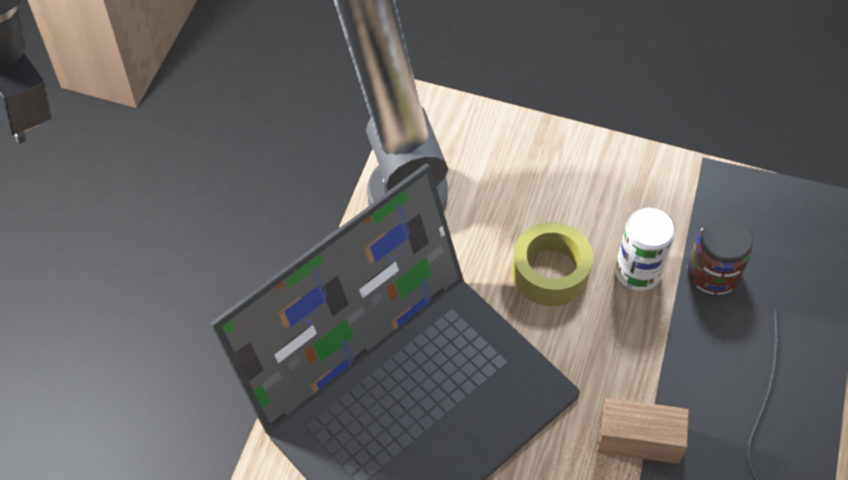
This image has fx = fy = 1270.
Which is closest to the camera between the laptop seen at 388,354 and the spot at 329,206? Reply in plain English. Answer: The nearer one is the laptop seen at 388,354.
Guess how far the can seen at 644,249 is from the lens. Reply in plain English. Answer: 5.6 feet from the camera.
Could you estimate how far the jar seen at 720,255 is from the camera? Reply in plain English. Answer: Roughly 5.7 feet from the viewpoint.
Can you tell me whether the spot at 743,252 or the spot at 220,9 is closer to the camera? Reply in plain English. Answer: Looks like the spot at 743,252.
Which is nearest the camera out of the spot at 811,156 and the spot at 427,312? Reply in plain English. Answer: Closer: the spot at 427,312
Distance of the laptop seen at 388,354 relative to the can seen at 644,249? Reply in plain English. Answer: 1.2 feet or so.
